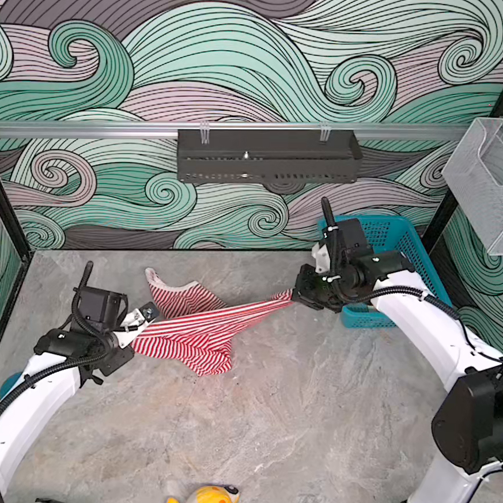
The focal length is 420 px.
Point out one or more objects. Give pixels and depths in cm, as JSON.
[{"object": "black perforated metal shelf", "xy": [324, 154], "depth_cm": 97.0}]
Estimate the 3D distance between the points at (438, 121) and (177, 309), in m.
0.76
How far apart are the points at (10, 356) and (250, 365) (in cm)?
58.0
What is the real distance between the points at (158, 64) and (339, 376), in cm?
79.5
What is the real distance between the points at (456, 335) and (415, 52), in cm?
64.8
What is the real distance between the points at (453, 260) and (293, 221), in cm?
44.3
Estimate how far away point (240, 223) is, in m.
1.21
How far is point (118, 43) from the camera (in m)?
0.84
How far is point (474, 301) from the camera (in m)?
1.05
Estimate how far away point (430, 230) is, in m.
1.20
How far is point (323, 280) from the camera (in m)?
0.75
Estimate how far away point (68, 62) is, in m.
0.87
